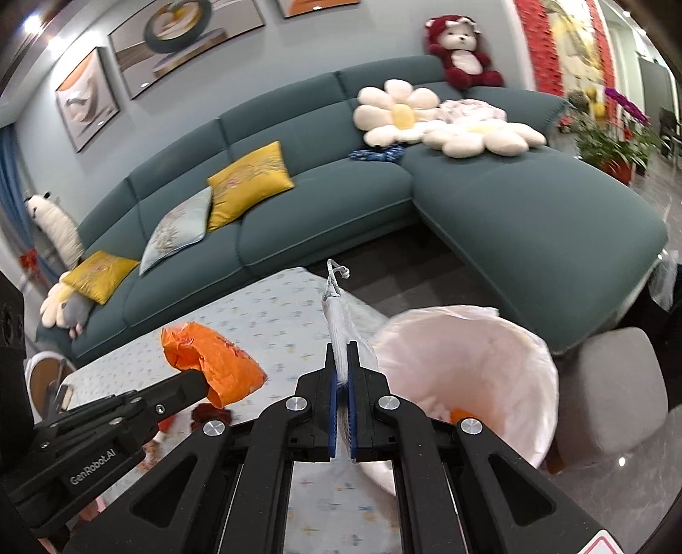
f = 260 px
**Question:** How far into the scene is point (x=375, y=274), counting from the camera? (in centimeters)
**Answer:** The depth is 113.6 cm.

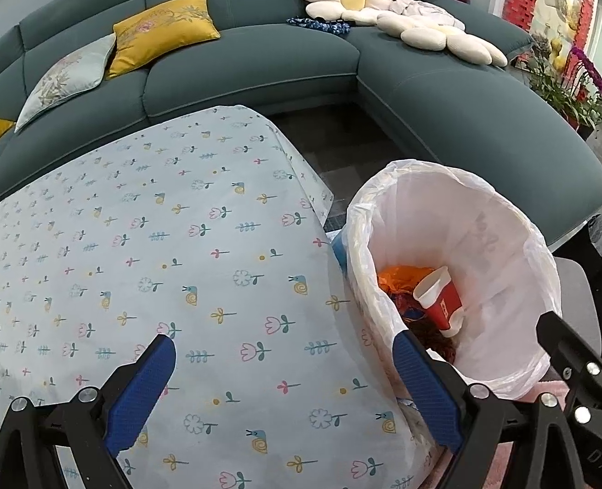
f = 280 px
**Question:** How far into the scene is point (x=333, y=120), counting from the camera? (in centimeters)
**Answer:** The depth is 113.3 cm.

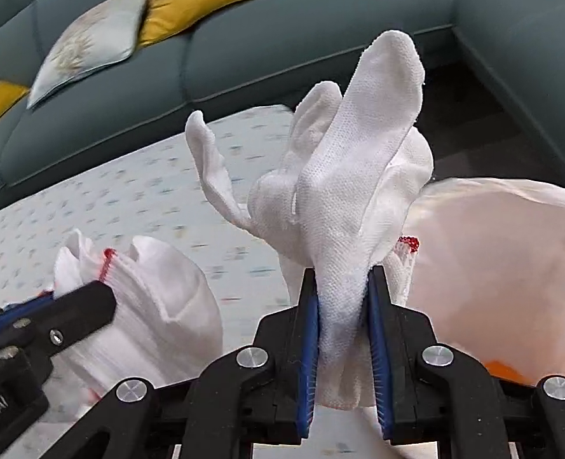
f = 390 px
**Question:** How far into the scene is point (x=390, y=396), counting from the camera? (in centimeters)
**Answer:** The depth is 7.2 cm.

